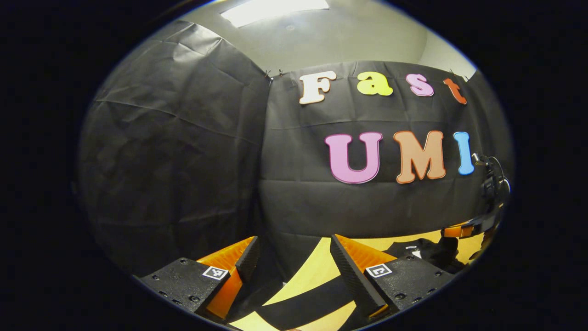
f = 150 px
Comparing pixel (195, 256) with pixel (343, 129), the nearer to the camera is pixel (195, 256).
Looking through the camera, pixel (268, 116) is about 1012 millimetres away.
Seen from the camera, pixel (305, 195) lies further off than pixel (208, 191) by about 294 millimetres.
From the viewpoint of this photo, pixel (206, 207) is 472 millimetres away.
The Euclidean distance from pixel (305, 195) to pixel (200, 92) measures 784 millimetres.
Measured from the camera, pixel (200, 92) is 436 millimetres away.
